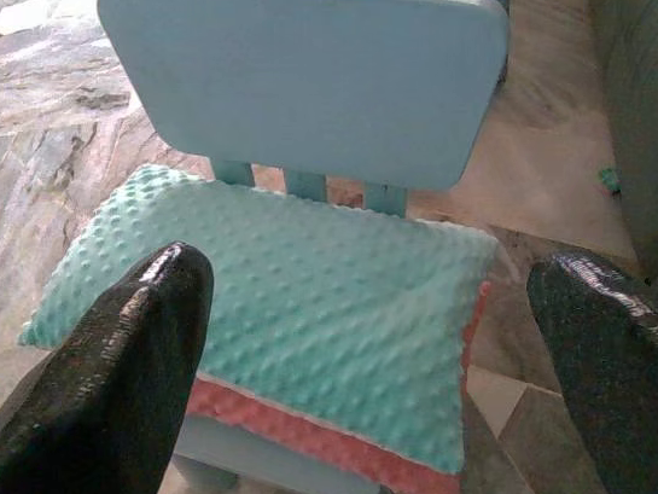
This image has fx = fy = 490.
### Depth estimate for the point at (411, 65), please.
Roughly 39.4 centimetres from the viewpoint.

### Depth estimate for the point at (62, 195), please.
Roughly 122.3 centimetres from the viewpoint.

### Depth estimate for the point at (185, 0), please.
Roughly 41.5 centimetres from the viewpoint.

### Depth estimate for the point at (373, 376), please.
Roughly 39.4 centimetres from the viewpoint.

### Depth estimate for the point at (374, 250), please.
Roughly 45.1 centimetres from the viewpoint.

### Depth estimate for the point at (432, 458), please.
Roughly 38.9 centimetres from the viewpoint.

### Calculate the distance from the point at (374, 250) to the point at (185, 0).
Straight line: 27.3 centimetres.

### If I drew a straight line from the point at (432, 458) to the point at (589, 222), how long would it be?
They're about 79.3 centimetres apart.

